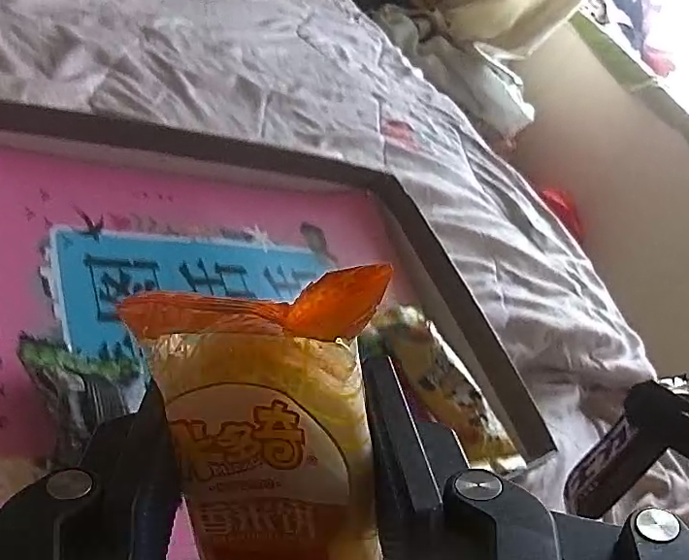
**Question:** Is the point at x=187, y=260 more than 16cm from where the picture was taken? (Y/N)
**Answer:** Y

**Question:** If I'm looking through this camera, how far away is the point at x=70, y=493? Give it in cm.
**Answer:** 7cm, roughly.

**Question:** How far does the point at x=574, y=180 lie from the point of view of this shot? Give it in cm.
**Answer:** Approximately 179cm.

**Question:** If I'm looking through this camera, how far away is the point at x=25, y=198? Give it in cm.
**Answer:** 25cm, roughly.

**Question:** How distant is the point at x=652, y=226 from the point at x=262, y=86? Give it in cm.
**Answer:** About 150cm apart.

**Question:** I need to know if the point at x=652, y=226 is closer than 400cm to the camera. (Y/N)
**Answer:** Y

